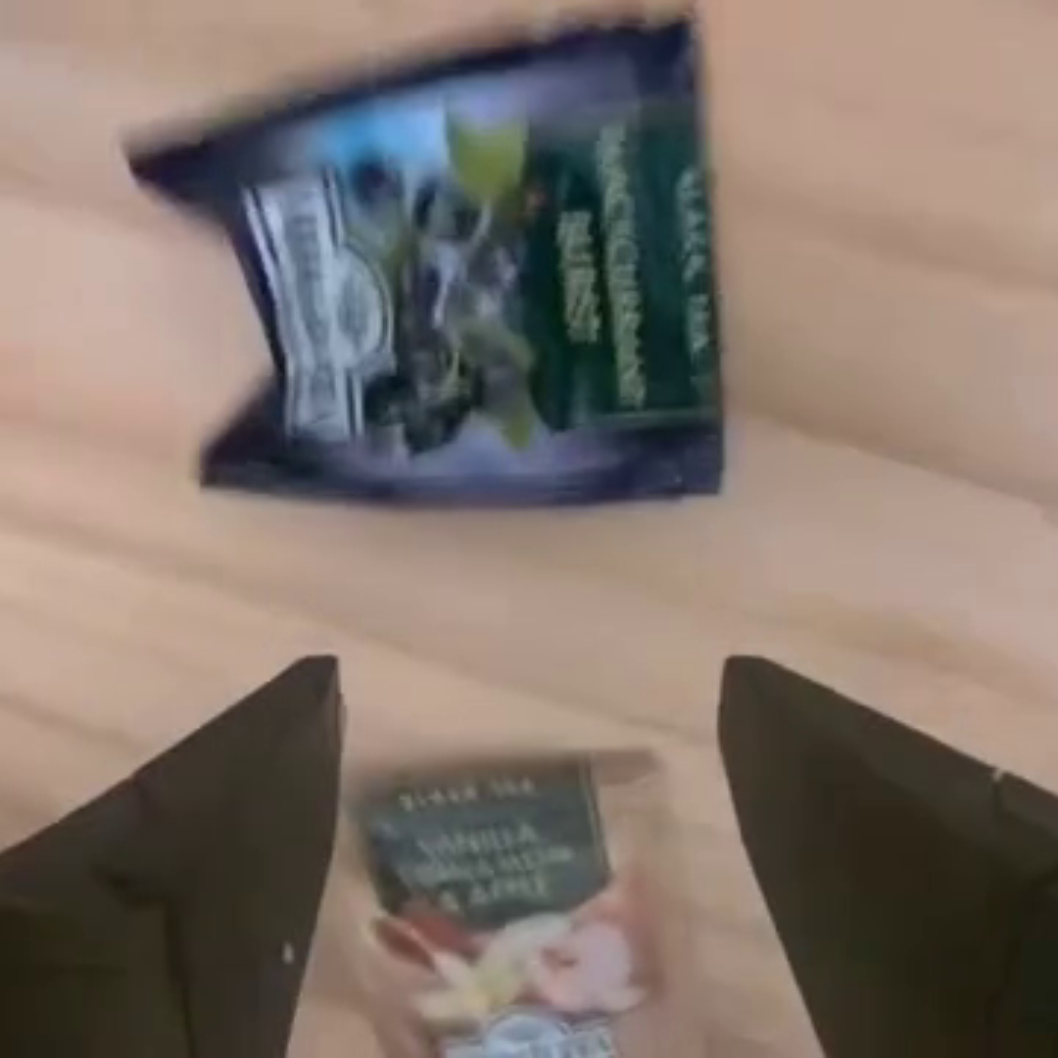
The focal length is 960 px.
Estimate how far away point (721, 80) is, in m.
0.125
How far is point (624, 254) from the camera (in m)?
0.127
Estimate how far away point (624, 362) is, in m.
0.131
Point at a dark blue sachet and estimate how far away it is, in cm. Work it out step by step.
Position in the image: (474, 271)
Edges: (251, 289), (708, 255)
Size in pixels = √((708 − 251)² + (289 − 255)²) = 458 px
Physical size ≈ 6.1 cm
Distance from the camera = focal length × physical size / size in pixels = 960 × 6.1 / 458 = 12.8 cm
